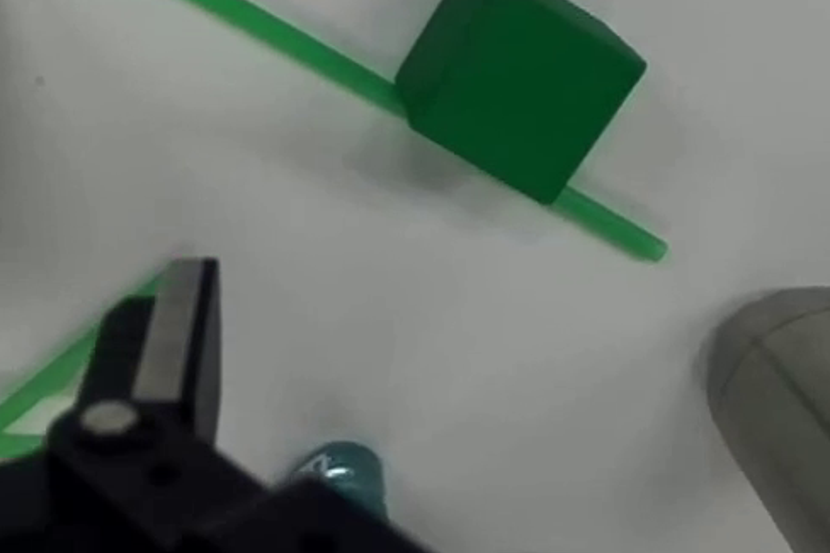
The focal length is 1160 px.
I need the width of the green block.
About 6.1 cm
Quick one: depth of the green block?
About 32.2 cm
